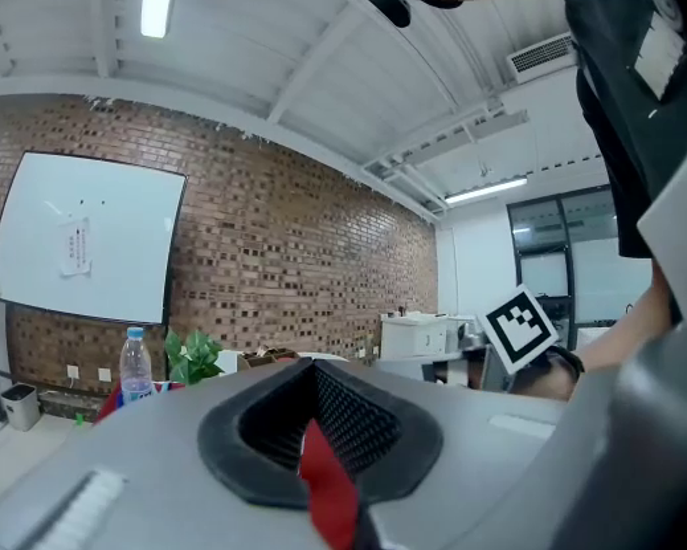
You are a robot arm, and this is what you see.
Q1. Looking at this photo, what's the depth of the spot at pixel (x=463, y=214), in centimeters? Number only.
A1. 359.4

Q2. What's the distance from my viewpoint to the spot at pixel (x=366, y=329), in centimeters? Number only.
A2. 236.4

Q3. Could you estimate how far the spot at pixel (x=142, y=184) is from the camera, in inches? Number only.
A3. 28.8

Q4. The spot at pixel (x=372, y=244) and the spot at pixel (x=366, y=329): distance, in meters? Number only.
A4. 1.049

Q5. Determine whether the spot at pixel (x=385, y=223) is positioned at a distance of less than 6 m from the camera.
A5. yes

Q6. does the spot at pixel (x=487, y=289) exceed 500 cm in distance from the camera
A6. no

